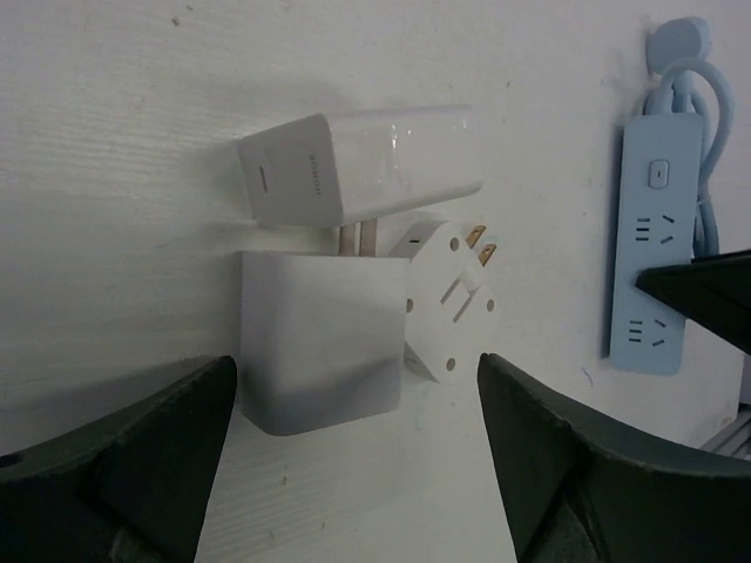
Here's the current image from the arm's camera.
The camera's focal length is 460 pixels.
Which horizontal side of the robot's hand does the white plug occupy in the photo?
left
what side of the gripper is the flat adapter on, horizontally speaking, in this image?
right
Relative to the camera, is the flat adapter closer or farther than the white charger block at (358, 164)?
farther
Image-space vertical direction needed to move the white charger block at (358, 164) onto the flat adapter: up or down?
down
In camera-relative terms, what left/right, up/down and forward/back movement carries the white charger block at (358, 164) to the position of the white plug at (318, 340)? In m, please.
0.014 to the left, then 0.047 down, then 0.026 forward
